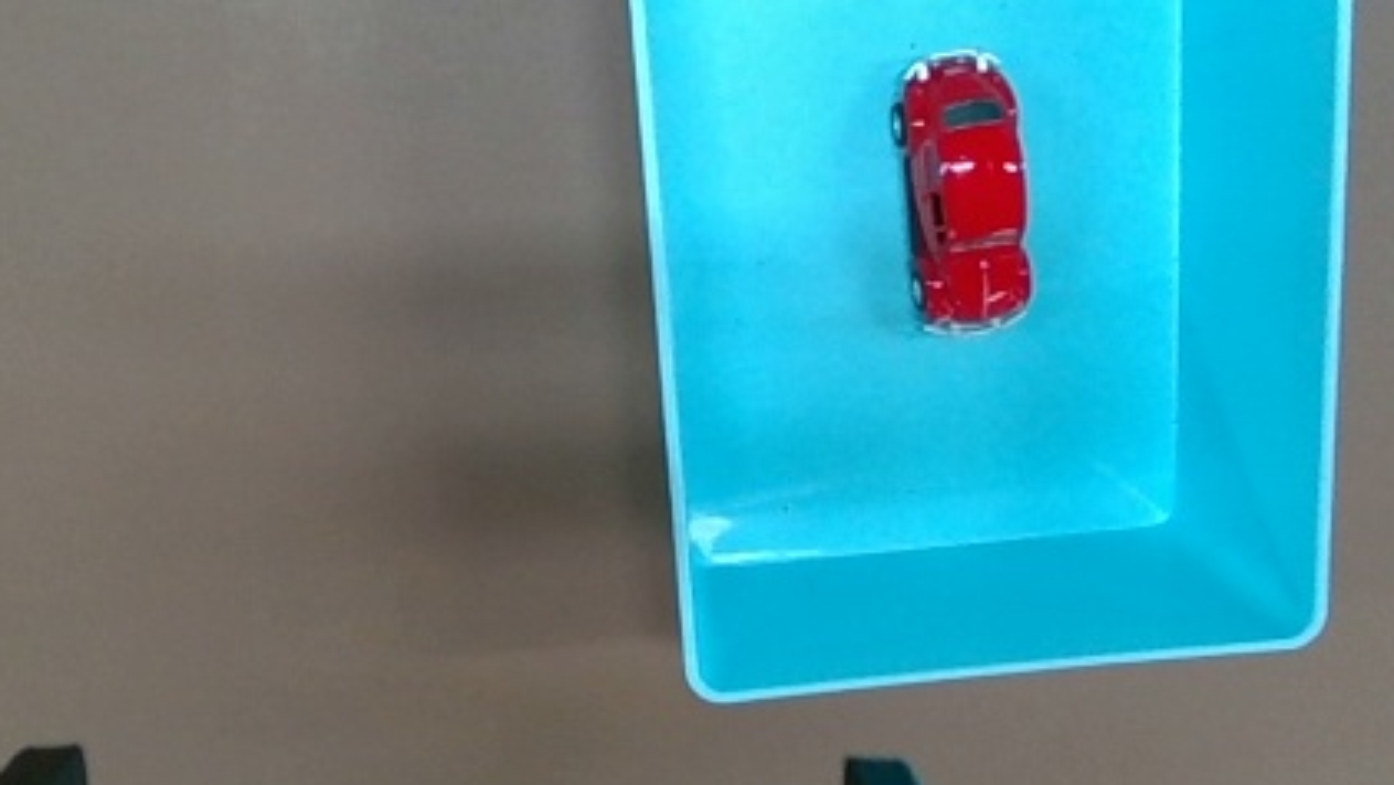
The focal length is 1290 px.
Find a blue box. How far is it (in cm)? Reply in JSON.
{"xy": [1094, 481], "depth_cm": 56.1}
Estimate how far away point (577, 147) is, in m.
0.532
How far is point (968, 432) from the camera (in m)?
0.557
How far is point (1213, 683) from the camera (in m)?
0.585
